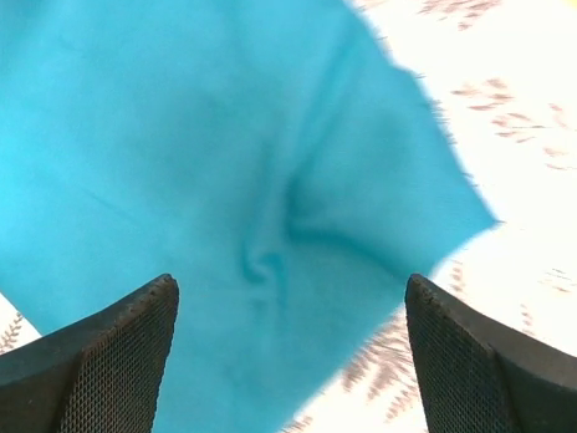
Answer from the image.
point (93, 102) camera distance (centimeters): 23.4
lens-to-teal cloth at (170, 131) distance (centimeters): 23.0
